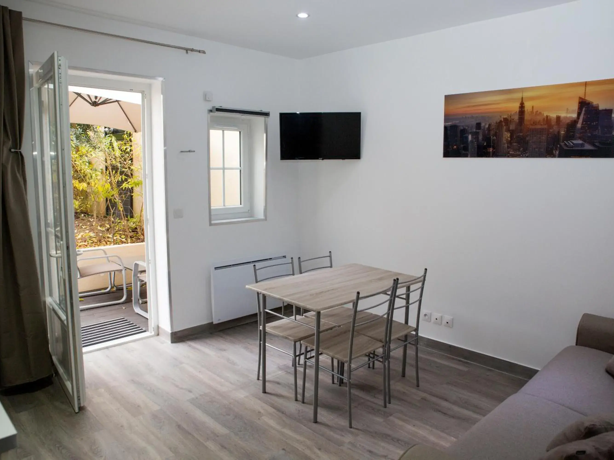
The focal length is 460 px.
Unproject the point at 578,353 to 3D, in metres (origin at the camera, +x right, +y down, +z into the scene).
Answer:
(1.66, 0.76, 2.82)

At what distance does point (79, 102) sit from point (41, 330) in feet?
10.3

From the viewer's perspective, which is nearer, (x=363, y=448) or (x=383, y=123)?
(x=363, y=448)

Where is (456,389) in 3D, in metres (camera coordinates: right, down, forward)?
(1.08, 1.15, 3.32)

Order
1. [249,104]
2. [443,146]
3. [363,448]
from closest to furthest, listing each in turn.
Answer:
1. [363,448]
2. [443,146]
3. [249,104]

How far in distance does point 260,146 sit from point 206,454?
3063mm

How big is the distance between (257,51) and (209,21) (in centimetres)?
97

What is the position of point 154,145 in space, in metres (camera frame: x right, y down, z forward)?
(-1.37, -0.75, 4.13)

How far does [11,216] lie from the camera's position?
3.07 metres

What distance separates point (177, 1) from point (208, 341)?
111 inches

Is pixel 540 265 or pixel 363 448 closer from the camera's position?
pixel 363 448

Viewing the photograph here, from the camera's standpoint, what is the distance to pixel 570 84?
3136 mm

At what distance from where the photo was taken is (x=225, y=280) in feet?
14.6

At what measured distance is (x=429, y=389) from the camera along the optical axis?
10.9 ft

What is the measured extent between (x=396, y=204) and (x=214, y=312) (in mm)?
1987

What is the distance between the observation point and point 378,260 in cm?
439

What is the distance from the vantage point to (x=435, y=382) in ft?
11.3

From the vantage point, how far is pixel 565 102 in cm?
317

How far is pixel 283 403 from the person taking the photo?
3.12 meters

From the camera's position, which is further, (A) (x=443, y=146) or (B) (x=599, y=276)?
(A) (x=443, y=146)

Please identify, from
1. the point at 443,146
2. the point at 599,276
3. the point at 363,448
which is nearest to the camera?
the point at 363,448

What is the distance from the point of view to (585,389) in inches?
93.8

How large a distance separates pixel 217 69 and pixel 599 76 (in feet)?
10.0
